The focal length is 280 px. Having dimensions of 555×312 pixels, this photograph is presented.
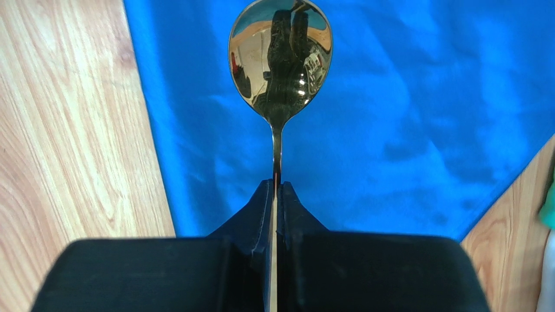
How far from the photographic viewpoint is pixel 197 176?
173 millimetres

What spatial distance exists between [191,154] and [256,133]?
4.1 cm

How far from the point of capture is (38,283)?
17.4 cm

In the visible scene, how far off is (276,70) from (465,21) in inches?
5.89

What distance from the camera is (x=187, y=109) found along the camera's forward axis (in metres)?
0.16

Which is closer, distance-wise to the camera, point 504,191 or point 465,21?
point 465,21

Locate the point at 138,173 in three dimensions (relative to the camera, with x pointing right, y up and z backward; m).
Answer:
(-0.081, -0.011, -0.167)

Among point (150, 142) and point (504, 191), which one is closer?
point (150, 142)

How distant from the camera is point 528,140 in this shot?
212 millimetres

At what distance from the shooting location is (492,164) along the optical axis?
21.3 centimetres

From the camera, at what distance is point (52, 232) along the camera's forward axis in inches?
6.59

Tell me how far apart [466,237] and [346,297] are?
26.0 cm

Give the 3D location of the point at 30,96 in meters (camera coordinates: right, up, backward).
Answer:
(-0.129, 0.031, -0.146)

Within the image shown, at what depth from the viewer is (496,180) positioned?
217 mm

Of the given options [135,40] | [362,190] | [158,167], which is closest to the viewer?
[135,40]

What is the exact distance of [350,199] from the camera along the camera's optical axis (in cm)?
19.9

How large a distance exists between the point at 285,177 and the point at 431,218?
125 mm

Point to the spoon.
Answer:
(280, 55)
